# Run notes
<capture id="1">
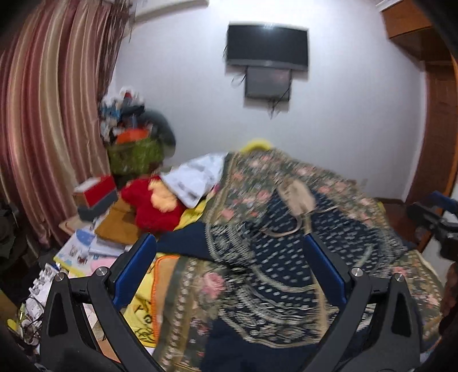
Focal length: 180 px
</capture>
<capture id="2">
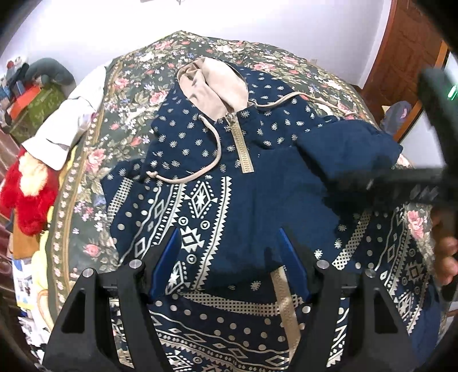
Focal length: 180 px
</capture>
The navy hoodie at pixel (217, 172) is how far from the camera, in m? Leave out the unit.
0.25
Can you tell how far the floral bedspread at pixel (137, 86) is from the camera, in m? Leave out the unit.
0.36
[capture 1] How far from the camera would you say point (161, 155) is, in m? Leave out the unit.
1.73
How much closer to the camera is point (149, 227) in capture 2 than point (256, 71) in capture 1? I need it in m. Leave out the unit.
1.08
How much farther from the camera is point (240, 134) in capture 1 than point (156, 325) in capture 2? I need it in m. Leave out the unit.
1.48
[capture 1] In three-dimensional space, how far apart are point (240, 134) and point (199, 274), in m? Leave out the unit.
1.47
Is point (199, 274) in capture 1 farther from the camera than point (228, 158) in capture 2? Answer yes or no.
yes
